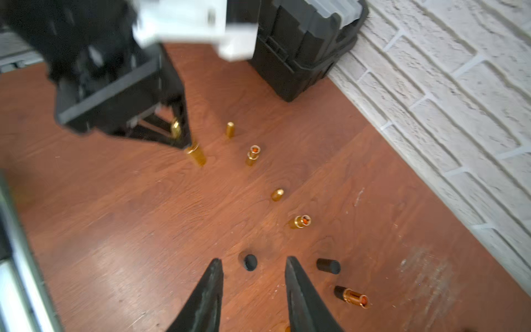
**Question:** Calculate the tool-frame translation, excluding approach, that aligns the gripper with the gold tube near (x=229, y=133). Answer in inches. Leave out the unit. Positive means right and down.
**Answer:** [-2.5, 1.3]

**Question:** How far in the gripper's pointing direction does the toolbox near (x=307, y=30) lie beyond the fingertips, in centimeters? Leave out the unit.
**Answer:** 32.6

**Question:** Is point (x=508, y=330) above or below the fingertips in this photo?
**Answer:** below

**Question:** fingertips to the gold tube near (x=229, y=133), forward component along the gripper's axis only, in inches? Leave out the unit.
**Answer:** 12.5

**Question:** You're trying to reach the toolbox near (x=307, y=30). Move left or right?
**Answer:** right

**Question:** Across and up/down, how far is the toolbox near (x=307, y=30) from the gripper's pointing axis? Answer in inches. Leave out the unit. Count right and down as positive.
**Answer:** [3.3, -5.4]

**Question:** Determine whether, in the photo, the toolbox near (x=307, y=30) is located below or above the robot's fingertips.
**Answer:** above

